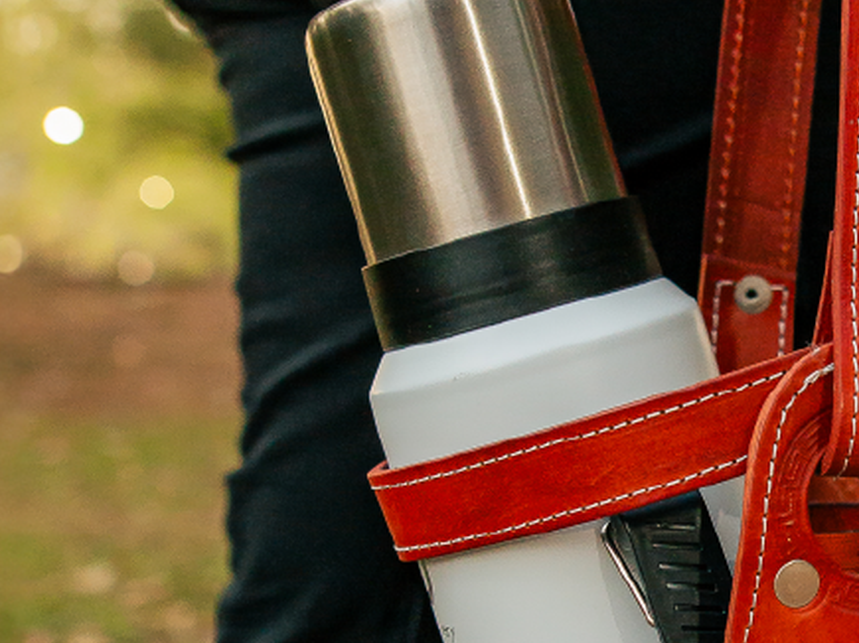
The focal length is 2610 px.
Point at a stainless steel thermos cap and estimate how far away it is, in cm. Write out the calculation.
Location: (461, 103)
Edges: (307, 52), (619, 164)
Apparent size = √((619 - 307)² + (164 - 52)²) = 331 px
Real size ≈ 9.9 cm
Depth = focal length · real size / apparent size = 2610 · 9.9 / 331 = 78.1 cm
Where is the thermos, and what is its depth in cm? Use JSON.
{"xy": [518, 312], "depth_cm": 77.3}
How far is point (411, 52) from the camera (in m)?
0.78
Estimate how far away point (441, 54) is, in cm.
77.7
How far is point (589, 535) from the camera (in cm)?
76.3
